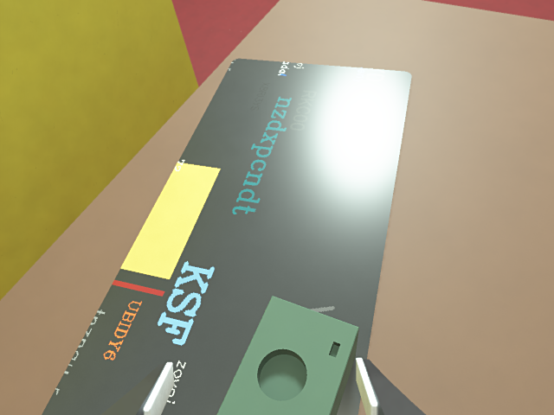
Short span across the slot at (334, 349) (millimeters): 4mm
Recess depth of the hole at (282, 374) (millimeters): 10mm
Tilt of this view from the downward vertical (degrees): 37 degrees
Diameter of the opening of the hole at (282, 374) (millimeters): 27mm
